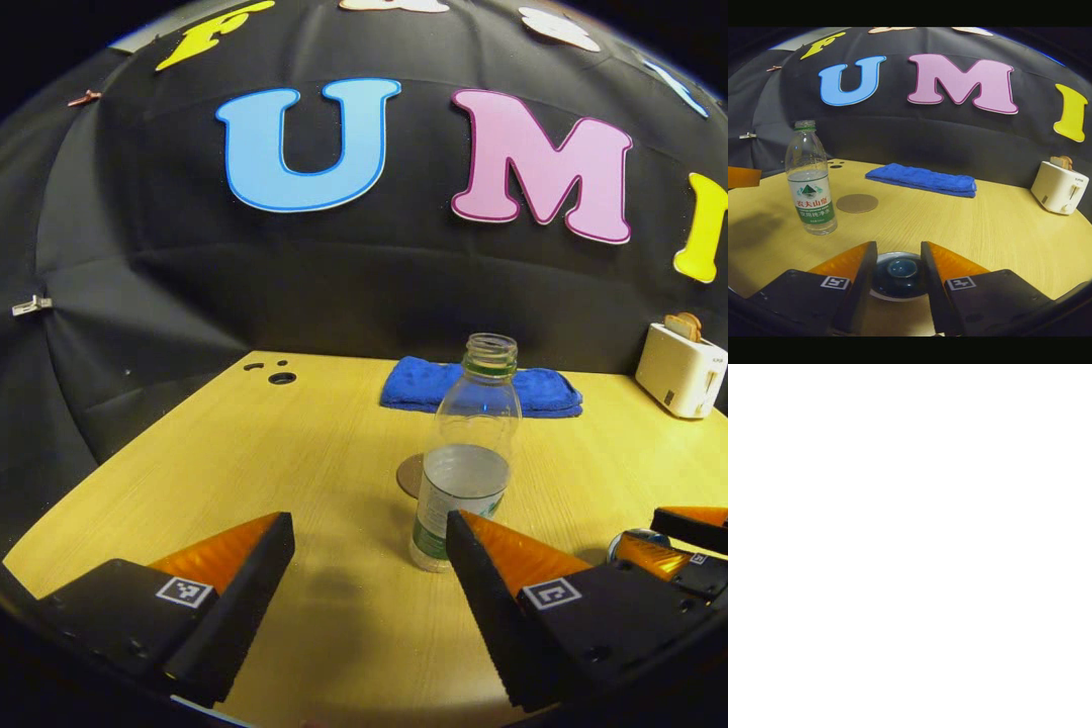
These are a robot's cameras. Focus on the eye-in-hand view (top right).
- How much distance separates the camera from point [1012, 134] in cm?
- Roughly 43.2 centimeters from the viewpoint.
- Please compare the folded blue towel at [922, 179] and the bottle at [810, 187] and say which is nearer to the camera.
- The bottle is closest.
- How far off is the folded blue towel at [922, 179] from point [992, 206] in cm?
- Just about 23.6 centimeters.
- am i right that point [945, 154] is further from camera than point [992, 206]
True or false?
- true
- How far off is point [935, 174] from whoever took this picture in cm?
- Approximately 54.3 centimeters.
